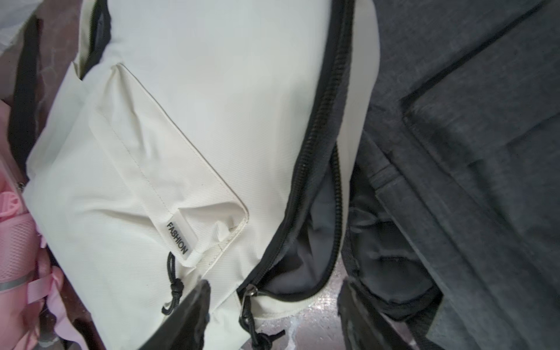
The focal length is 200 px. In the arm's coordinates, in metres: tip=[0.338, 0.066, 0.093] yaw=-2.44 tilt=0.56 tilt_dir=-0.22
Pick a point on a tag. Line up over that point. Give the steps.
Tag: pixel (179, 230)
Spot straight below the gripper: (297, 252)
Offset right in the image ≈ -0.096 m
Offset up in the image ≈ 0.007 m
Image right, in the arm's axes = (cos(yaw), sin(yaw)) = (cos(-2.44), sin(-2.44)) = (-0.764, -0.645)
Image up, in the arm's axes = (-sin(yaw), cos(yaw)) = (0.645, -0.764)
Move = offset right × image right + offset up × image up = -0.096 × (-0.764, -0.645) + 0.007 × (0.645, -0.764) = (0.078, 0.057) m
New position = tip + move = (0.338, 0.066) + (0.078, 0.057) = (0.416, 0.123) m
Length of the move = √(0.078² + 0.057²) = 0.097 m
Lined up to begin with (within 0.02 m)? 0.097 ≥ 0.02, so no
